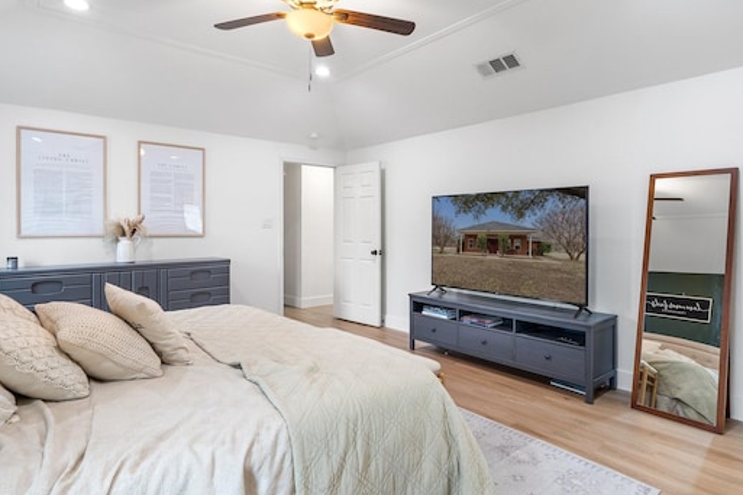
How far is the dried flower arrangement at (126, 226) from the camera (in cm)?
427.0
